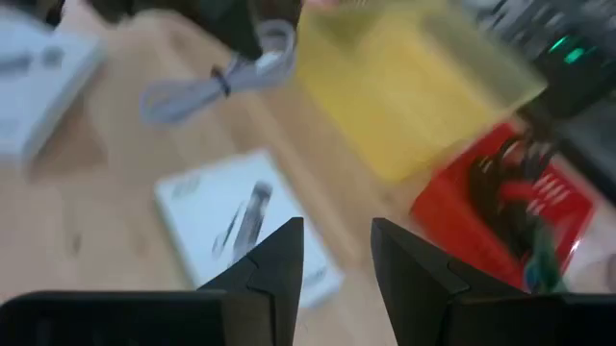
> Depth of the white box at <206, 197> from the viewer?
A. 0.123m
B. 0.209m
B.
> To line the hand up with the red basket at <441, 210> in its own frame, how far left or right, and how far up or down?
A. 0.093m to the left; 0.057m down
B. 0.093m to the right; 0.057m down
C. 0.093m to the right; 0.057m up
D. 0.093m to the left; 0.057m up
B.
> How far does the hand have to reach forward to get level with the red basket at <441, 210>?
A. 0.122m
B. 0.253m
A.
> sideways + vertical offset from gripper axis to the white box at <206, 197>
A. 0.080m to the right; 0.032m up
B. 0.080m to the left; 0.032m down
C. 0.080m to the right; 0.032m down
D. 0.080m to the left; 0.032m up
B.
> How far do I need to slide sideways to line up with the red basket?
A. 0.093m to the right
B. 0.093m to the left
A.
